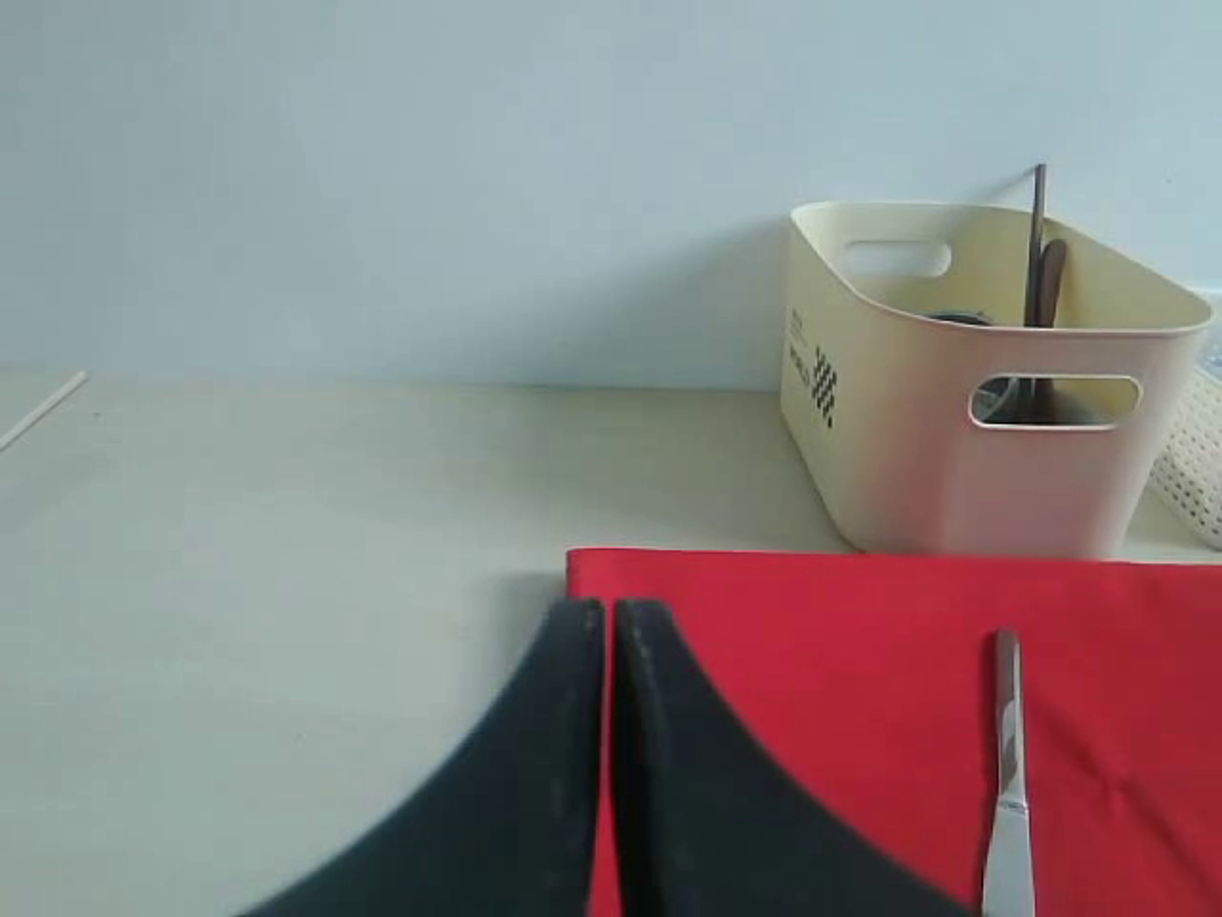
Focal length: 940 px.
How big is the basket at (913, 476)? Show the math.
Real size ≈ 23.5 cm
Opposite edges: (783, 372), (1180, 391)
Apparent size = sqrt((1180 - 783)^2 + (391 - 372)^2) = 397 px
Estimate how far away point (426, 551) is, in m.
0.506
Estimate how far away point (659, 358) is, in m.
0.698
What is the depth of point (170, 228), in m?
0.651
